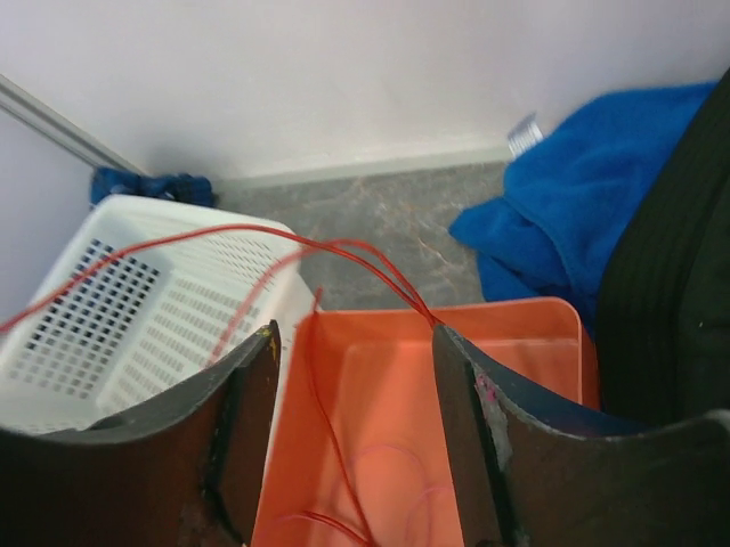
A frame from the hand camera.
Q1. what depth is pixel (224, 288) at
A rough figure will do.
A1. 47cm.

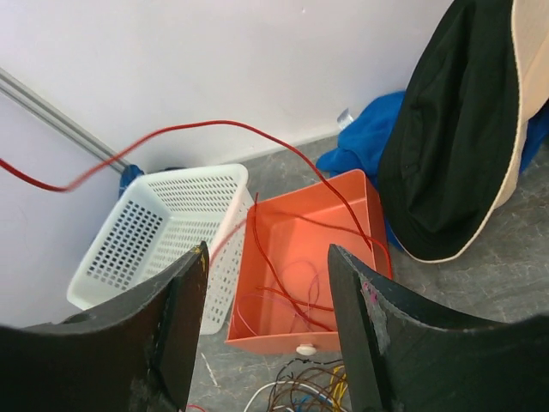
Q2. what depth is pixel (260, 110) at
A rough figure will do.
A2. 60cm.

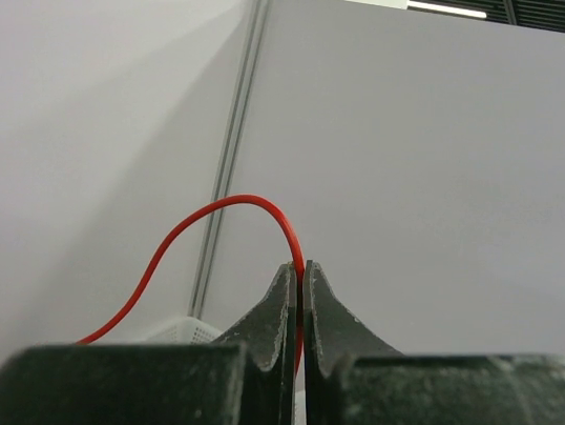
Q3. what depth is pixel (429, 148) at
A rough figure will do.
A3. 76cm.

